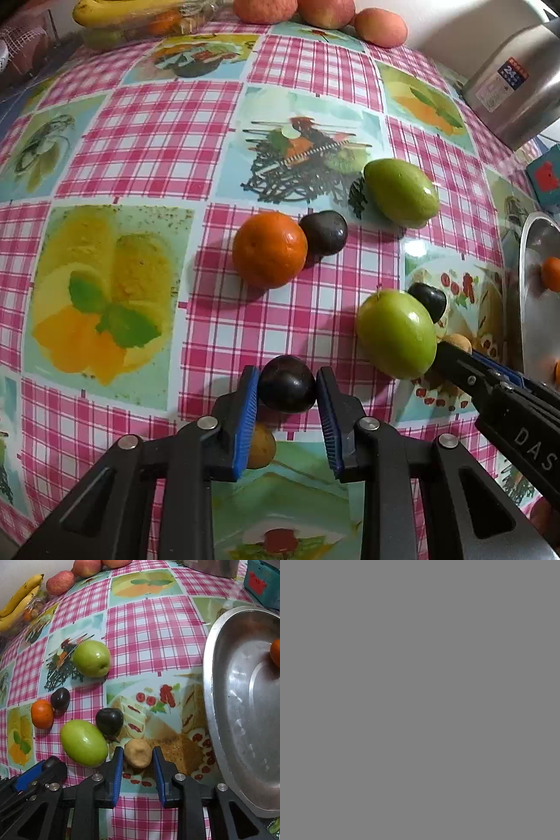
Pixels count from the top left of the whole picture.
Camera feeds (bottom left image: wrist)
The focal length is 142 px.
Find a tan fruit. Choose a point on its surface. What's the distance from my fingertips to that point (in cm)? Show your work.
Where the fingertips would meet: pixel (137, 753), depth: about 12.9 cm
Tan fruit: pixel (137, 753), depth: about 12.1 cm
Forward = object depth - fingertip depth = 12.1 - 12.9 = -0.8 cm
Right of the fingertips: about 0.0 cm
Down from the fingertips: about -0.2 cm
Total distance = sqrt(forward^2 + right^2 + down^2) = sqrt((-0.8)^2 + 0.0^2 + (-0.2)^2) = 0.8 cm
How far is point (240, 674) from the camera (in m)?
0.115
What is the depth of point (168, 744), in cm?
12.8
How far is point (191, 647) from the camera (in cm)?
13.3
